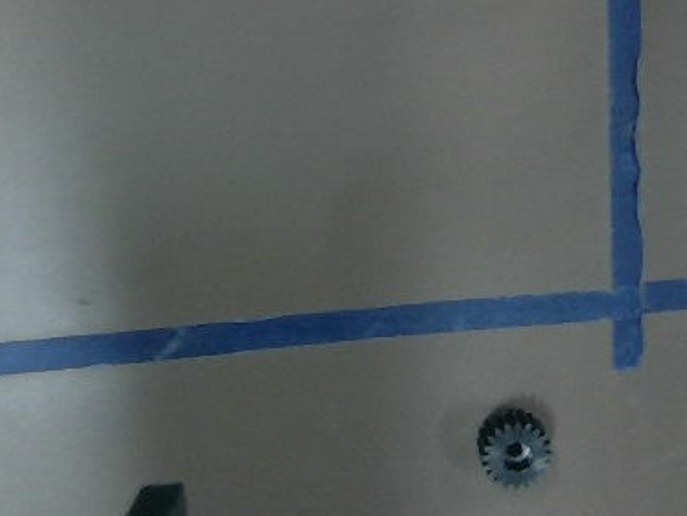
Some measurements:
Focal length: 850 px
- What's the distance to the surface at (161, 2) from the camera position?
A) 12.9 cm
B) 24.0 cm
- B) 24.0 cm
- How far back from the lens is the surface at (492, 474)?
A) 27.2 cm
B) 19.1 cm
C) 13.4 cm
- A) 27.2 cm
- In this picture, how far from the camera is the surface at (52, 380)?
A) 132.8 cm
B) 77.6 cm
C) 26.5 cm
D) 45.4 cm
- C) 26.5 cm
